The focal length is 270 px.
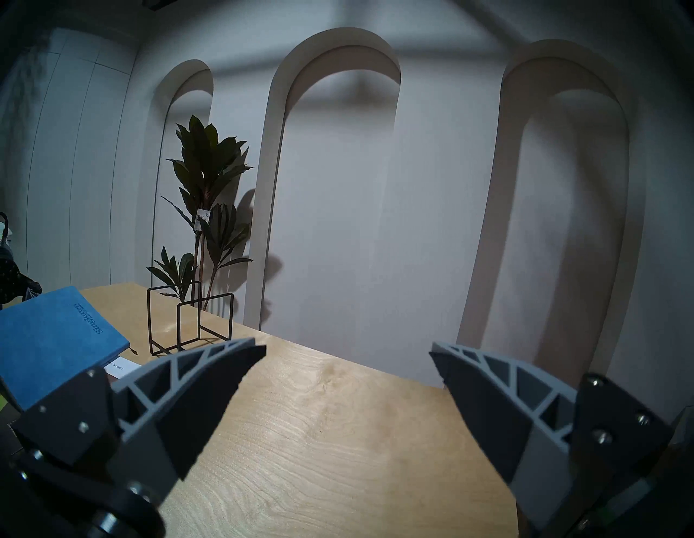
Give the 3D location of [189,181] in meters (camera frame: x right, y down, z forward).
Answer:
(-0.871, -0.503, 1.414)

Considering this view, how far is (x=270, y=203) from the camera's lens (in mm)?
1750

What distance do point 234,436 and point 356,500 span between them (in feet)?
0.609

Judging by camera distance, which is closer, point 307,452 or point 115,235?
point 307,452

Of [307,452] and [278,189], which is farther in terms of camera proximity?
[278,189]

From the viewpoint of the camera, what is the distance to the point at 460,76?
114.3 cm

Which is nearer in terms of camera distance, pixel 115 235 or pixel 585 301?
pixel 585 301

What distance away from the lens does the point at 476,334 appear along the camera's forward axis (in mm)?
1418

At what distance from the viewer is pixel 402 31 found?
120.4 cm

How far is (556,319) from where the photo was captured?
1.267 metres

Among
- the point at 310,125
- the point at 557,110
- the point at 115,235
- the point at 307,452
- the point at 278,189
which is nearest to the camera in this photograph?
the point at 307,452

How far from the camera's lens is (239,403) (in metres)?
0.411

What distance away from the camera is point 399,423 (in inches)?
16.52

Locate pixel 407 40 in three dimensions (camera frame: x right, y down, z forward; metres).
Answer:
(0.338, -1.199, 1.202)

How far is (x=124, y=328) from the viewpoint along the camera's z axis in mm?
566

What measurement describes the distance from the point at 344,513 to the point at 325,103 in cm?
187.7

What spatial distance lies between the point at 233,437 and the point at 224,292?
5.152 ft

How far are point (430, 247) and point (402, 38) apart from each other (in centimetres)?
111.7

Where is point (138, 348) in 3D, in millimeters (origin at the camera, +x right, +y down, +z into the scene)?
(-434, 166, 506)

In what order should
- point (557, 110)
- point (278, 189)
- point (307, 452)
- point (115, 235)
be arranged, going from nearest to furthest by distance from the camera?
point (307, 452) < point (557, 110) < point (278, 189) < point (115, 235)

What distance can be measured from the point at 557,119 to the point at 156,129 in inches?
114.39

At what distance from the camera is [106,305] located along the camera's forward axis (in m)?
0.659

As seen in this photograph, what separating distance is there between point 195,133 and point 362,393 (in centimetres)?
147.8
